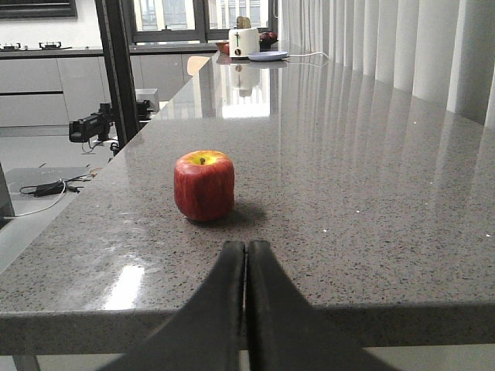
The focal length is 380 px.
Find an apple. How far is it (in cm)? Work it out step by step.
Position in the image: (205, 186)
Edges: (204, 150), (204, 221)
Size in the image = 221 − 150 = 71 px
Actual size ≈ 7.7 cm
Distance = focal length × actual size / size in the image = 380 × 7.7 / 71 = 41.2 cm
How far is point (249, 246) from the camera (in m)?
0.115
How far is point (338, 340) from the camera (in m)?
0.069
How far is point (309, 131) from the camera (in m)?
0.717
